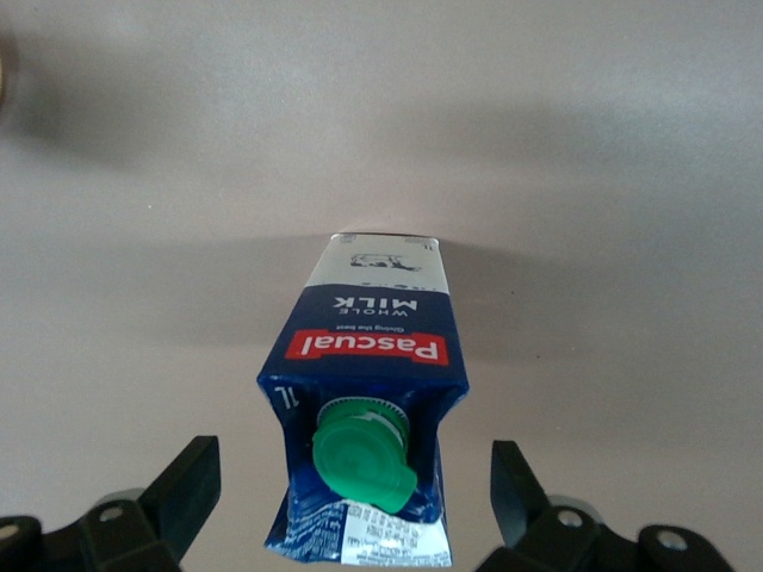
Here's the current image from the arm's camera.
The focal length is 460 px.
How do I get my jaws over to the green cap near (364, 451)? Need all three directions. Roughly is fine. Don't use digits. Zero centimetres right, then two centimetres up, then three centimetres back
